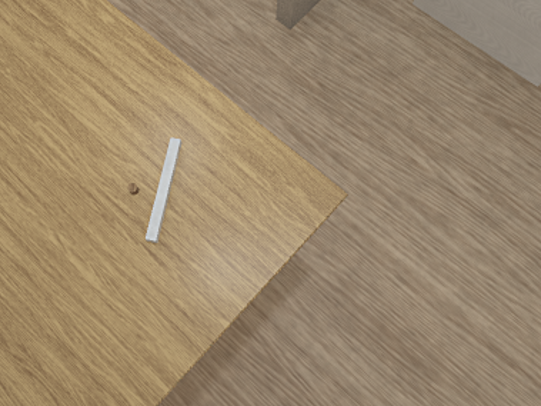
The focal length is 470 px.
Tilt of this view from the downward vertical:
18 degrees
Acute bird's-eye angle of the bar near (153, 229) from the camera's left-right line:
80 degrees
